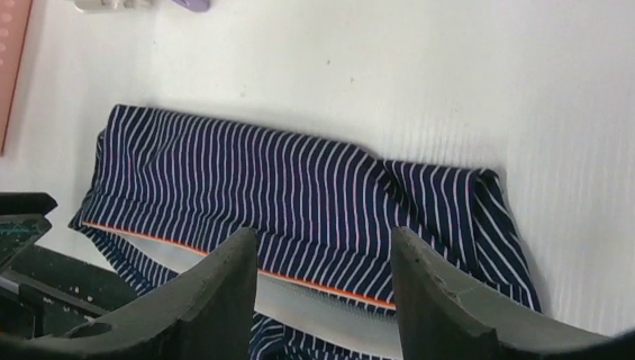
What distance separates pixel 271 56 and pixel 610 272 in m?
0.230

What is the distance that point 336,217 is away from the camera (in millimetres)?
276

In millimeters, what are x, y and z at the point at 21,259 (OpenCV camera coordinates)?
(-306, 82, 506)

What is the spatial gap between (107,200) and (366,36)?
0.764 feet

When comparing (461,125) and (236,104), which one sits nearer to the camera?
(461,125)

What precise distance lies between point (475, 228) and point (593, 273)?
0.055m

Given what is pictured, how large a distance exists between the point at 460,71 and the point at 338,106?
0.075 m

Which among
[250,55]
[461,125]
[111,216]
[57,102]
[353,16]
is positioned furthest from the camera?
[57,102]

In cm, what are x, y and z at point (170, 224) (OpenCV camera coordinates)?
(-10.4, 3.1, 34.5)

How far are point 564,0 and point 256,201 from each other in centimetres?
20.2

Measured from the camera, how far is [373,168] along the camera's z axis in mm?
265

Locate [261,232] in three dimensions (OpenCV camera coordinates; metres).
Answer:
(-0.035, 0.033, 0.306)

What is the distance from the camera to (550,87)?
228 mm

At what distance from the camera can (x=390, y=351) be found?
250mm

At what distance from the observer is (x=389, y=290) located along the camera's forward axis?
9.45 inches

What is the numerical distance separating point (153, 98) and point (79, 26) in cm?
12.8

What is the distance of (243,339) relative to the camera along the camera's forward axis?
12.2cm

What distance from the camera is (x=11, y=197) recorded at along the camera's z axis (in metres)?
0.367

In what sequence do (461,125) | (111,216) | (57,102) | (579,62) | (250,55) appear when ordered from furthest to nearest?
1. (57,102)
2. (111,216)
3. (250,55)
4. (461,125)
5. (579,62)

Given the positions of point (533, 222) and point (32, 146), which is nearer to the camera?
point (533, 222)

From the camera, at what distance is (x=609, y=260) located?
0.214 metres

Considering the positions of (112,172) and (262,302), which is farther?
(112,172)

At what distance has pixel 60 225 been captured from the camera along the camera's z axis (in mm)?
459
